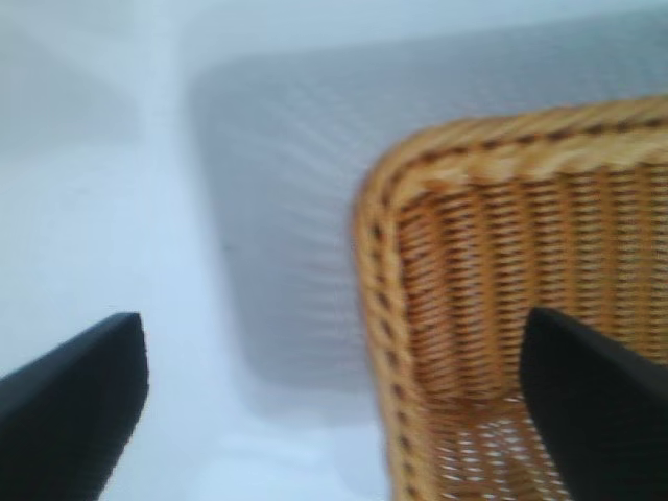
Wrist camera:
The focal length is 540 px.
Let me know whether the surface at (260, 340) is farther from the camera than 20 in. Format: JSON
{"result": false}
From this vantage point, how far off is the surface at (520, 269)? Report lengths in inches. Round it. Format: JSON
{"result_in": 11}
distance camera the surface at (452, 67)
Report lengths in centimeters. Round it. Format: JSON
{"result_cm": 27}
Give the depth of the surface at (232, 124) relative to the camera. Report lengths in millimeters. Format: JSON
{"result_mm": 258}
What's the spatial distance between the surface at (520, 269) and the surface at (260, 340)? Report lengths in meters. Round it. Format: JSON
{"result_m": 0.14}
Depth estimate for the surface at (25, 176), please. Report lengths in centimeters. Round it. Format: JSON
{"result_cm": 25}
